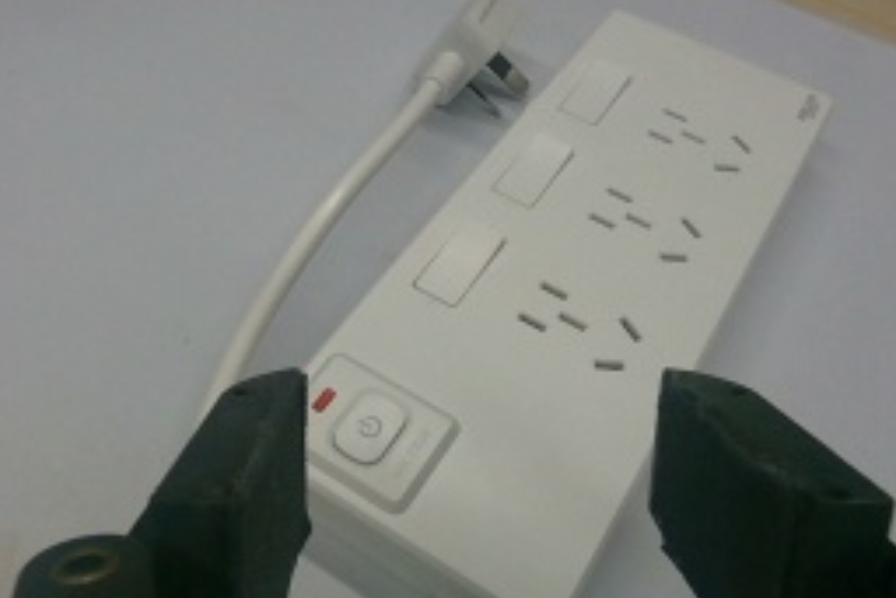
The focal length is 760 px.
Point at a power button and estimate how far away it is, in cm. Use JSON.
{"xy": [372, 438], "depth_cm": 18.4}
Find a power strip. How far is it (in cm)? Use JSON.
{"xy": [614, 260], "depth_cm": 21.8}
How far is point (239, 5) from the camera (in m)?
0.310
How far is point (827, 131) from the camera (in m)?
0.287
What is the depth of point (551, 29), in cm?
31.2
